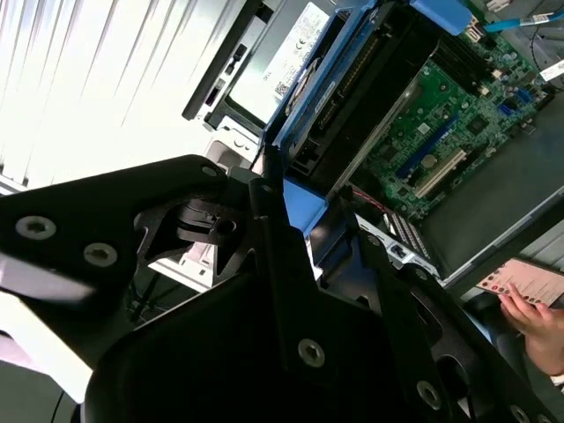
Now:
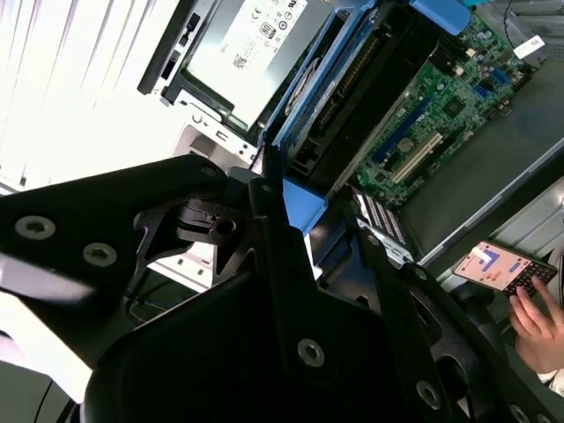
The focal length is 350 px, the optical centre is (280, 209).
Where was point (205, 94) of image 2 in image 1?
[247, 120]
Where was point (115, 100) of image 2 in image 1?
[144, 116]
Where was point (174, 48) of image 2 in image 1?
[220, 77]
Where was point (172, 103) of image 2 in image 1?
[215, 128]
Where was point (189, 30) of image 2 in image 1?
[235, 60]
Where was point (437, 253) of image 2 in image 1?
[465, 270]
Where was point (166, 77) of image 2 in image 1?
[210, 104]
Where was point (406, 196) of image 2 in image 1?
[428, 210]
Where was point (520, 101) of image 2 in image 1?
[544, 120]
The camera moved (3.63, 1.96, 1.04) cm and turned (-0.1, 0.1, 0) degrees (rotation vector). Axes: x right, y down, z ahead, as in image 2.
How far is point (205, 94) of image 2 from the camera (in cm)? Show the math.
Match in image 1: (247, 120)
Lens distortion: small
With the camera's turn undone = (247, 120) rotated by (0.1, -0.1, 0) degrees = (246, 119)
Disparity in x = 246 - 205 = 41 px
Pixels from centre = 246 - 280 = -34 px
Depth = (focal length × move right - pixels from centre × move ahead) / disparity = (350 × 3.63 - (-34) × 1.04) / 41 = (1270.5 - (-35.36)) / 41 = 1305.86 / 41 = 31.9 cm
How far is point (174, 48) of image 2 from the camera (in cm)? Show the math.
Match in image 1: (220, 77)
Lens distortion: small
With the camera's turn undone = (220, 77) rotated by (0.1, -0.1, 0) degrees = (219, 76)
Disparity in x = 219 - 174 = 45 px
Pixels from centre = 219 - 280 = -61 px
Depth = (focal length × move right - pixels from centre × move ahead) / disparity = (350 × 3.63 - (-61) × 1.04) / 45 = (1270.5 - (-63.44)) / 45 = 1333.94 / 45 = 29.6 cm
